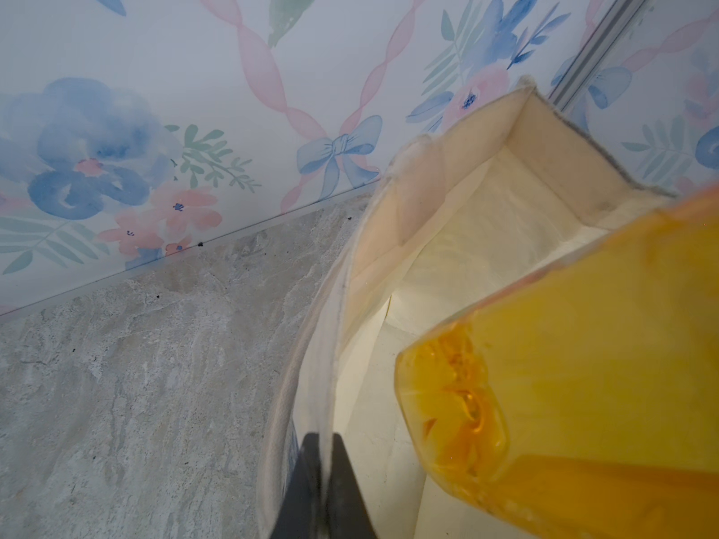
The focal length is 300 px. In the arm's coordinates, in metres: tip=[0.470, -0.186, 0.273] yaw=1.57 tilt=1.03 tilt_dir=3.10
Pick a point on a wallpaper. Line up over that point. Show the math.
Wallpaper: pixel (109, 131)
Going straight down, the gripper lands at: (307, 467)
Offset right in the image: about -0.203 m
Offset up in the image: about 0.258 m
Image right, in the arm's axes = (cos(yaw), sin(yaw)) = (cos(1.57), sin(1.57)) = (0.001, 1.000)
Image up, in the arm's axes = (-sin(yaw), cos(yaw)) = (-1.000, 0.001)
Move = offset right * image right + offset up * image up = -0.203 * (0.001, 1.000) + 0.258 * (-1.000, 0.001) = (-0.258, -0.203) m
New position = tip + move = (0.470, -0.186) + (-0.258, -0.203) = (0.212, -0.389) m
Distance to move = sqrt((-0.258)^2 + (-0.203)^2) = 0.328 m
Lined up before moving (within 0.02 m)? 0.328 >= 0.02, so no
